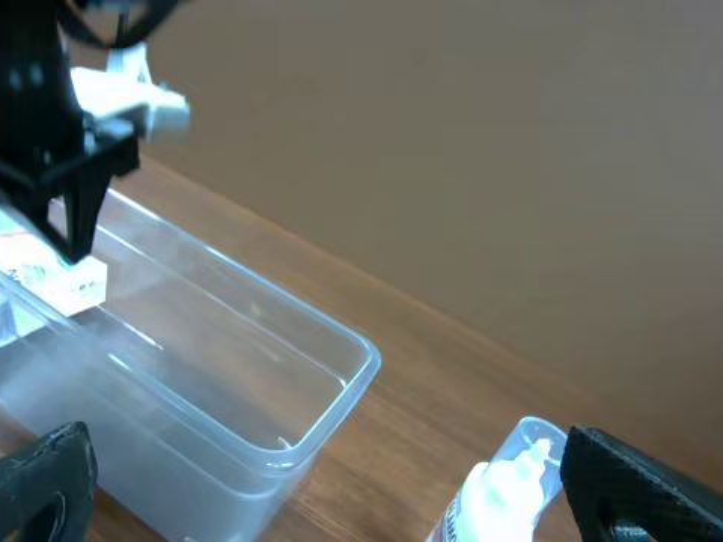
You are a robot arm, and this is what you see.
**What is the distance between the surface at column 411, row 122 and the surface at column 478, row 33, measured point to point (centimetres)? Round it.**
About 12cm

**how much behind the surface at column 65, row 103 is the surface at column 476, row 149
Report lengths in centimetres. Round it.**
About 32cm

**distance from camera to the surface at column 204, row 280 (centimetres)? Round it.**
About 35cm

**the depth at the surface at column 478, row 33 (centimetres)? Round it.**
About 53cm

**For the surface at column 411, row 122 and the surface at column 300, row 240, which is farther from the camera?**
The surface at column 300, row 240

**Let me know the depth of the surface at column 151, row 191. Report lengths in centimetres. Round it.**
About 64cm

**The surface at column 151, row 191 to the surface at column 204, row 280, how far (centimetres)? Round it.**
About 34cm

